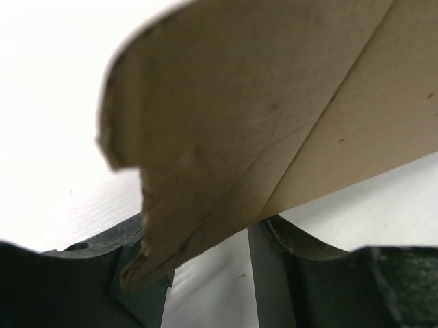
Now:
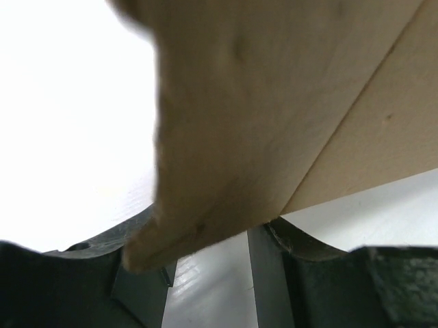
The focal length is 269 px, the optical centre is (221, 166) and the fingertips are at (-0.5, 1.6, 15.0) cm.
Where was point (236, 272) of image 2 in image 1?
[229, 268]
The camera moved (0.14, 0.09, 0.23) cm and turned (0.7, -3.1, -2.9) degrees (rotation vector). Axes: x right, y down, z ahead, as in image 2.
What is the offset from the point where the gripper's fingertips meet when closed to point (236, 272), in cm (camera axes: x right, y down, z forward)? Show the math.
Match in image 1: (229, 268)
Lens distortion: small
Corrected for the turn = (229, 268) rotated by (-0.7, 3.1, 2.9) degrees = (238, 273)
Disparity in x = 238 - 236 = 2 px, too small to triangulate
Estimated depth ≈ 17.0 cm
Right of the camera = (x - centre x) × depth / focal length = (236 - 221) × 17.0 / 269 = 0.9 cm
Down from the camera = (y - centre y) × depth / focal length = (272 - 166) × 17.0 / 269 = 6.7 cm
From the fingertips = (right, down, depth) - fingertips = (0.9, 6.7, 17.0) - (-0.5, 1.6, 15.0) = (1.4, 5.1, 2.0) cm
Is that point where the fingertips would close? no
